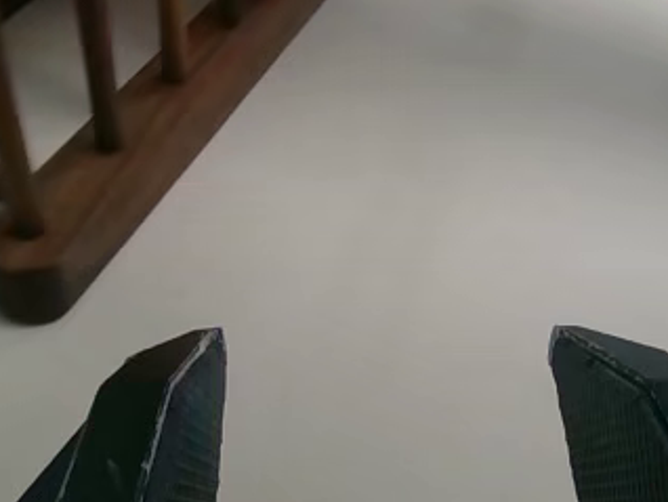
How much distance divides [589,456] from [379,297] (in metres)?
0.129

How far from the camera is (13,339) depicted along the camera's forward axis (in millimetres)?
200

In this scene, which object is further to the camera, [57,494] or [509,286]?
[509,286]

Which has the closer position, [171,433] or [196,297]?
[171,433]

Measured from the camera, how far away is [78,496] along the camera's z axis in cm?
6.7

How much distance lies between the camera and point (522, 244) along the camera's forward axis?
23.9cm

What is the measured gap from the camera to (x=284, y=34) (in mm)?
297

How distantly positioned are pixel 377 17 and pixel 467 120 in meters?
0.068

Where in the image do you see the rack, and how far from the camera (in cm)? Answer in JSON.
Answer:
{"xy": [167, 91], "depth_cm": 24.6}

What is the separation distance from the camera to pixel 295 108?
27.8 cm

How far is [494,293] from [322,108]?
0.306 feet

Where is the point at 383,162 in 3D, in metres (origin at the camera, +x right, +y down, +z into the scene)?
(0.015, -0.027, 0.260)

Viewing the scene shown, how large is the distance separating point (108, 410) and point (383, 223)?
17.1cm

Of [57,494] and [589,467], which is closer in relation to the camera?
[57,494]

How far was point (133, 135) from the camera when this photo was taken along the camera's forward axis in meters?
0.231

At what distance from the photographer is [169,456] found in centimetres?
7.3

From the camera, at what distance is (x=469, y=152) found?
26.7 centimetres

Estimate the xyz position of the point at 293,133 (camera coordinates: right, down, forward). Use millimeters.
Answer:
(-13, -38, 269)
